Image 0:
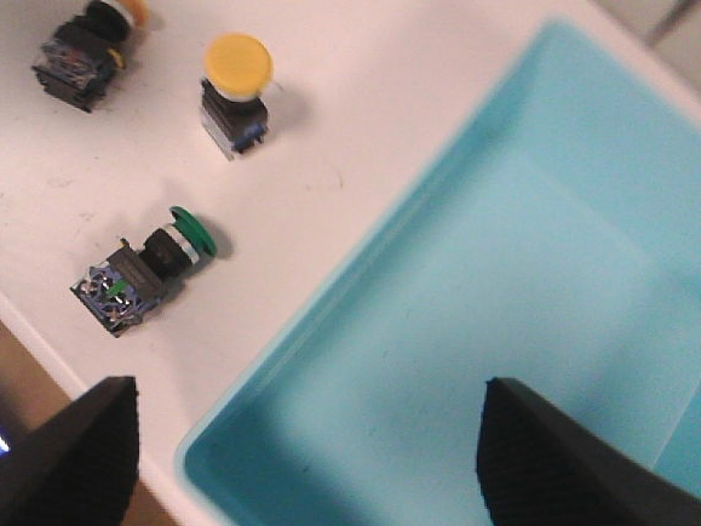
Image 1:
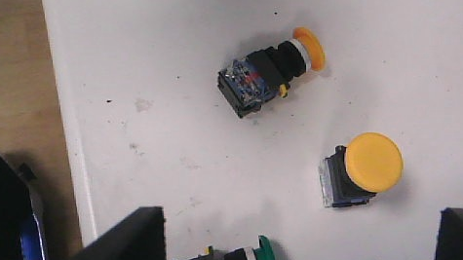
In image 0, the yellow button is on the left.
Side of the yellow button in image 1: right.
